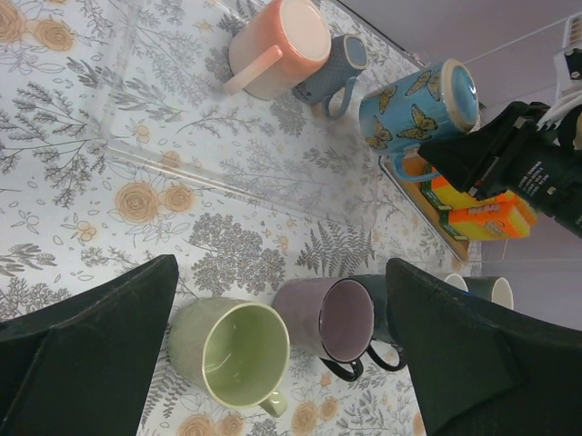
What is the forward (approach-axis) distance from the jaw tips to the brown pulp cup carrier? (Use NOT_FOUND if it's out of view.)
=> NOT_FOUND
